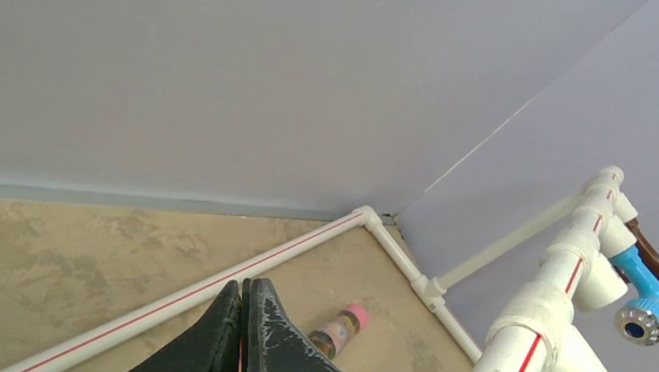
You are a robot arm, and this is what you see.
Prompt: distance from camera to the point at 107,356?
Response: ~48.0 cm

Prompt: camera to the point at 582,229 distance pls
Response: ~40.3 cm

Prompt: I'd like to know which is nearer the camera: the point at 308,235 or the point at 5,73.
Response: the point at 5,73

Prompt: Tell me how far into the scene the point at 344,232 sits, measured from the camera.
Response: ~89.6 cm

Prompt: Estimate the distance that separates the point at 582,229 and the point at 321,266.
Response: ~44.8 cm

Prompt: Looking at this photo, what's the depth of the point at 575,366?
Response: ~26.5 cm

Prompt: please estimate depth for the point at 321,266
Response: ~79.0 cm

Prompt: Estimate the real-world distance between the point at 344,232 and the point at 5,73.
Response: ~58.4 cm

